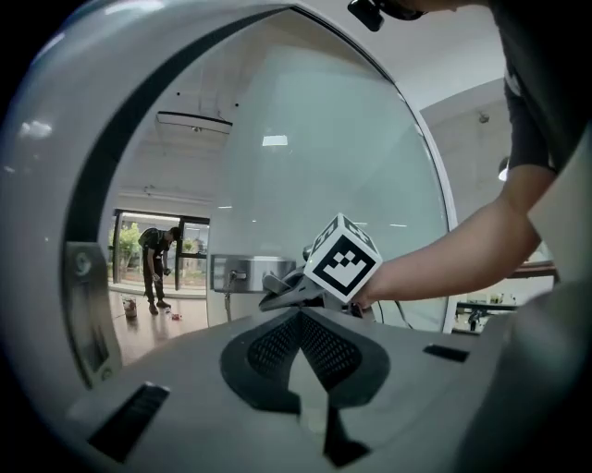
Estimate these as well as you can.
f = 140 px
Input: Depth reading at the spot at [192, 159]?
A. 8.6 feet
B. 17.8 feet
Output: A
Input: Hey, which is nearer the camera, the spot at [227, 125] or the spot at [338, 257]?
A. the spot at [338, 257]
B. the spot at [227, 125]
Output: A
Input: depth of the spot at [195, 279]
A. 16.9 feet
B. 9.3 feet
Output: B
